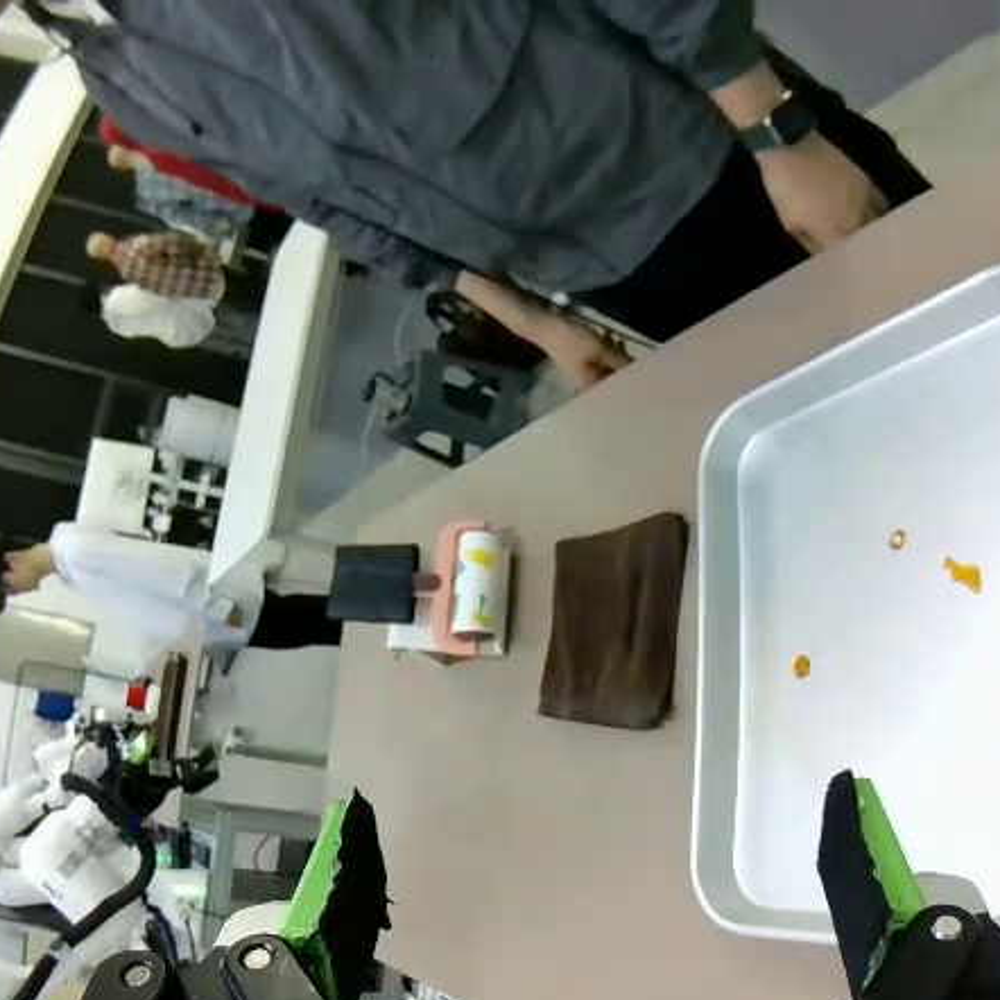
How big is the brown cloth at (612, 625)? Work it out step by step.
Actual span ~ 15.9 cm
Edges: (602, 725), (623, 527)
Apparent span = sqrt((623 - 602)**2 + (725 - 527)**2) = 199 px
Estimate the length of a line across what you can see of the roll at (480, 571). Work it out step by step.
Actual span ~ 10.6 cm
Edges: (476, 641), (483, 531)
Apparent span = sqrt((483 - 476)**2 + (641 - 531)**2) = 110 px
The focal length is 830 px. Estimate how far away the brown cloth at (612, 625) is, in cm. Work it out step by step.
Distance = focal length * actual span / apparent span = 830 * 15.9 / 199 = 66.3 cm
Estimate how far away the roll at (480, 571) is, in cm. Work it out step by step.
Distance = focal length * actual span / apparent span = 830 * 10.6 / 110 = 80.0 cm
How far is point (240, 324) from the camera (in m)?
4.94
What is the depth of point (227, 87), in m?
0.60
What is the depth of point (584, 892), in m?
0.61
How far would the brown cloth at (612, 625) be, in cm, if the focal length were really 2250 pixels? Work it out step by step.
Distance = focal length * actual span / apparent span = 2250 * 15.9 / 199 = 179.8 cm
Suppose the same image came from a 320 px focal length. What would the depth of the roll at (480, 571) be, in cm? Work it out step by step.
Distance = focal length * actual span / apparent span = 320 * 10.6 / 110 = 30.8 cm
